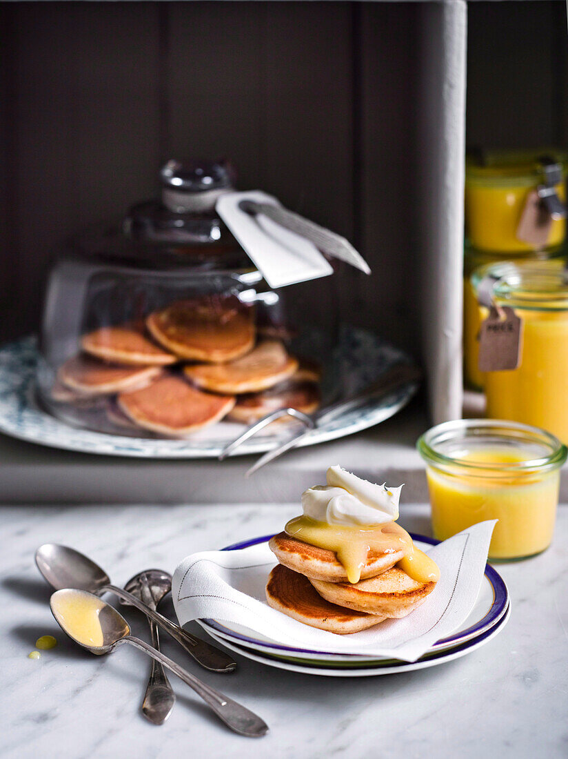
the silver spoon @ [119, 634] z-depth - 0.753m
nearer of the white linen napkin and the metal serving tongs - the white linen napkin
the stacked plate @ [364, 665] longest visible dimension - 0.156m
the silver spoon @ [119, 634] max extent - 0.145m
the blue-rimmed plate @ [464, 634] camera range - 0.707m
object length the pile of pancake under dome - 0.196m
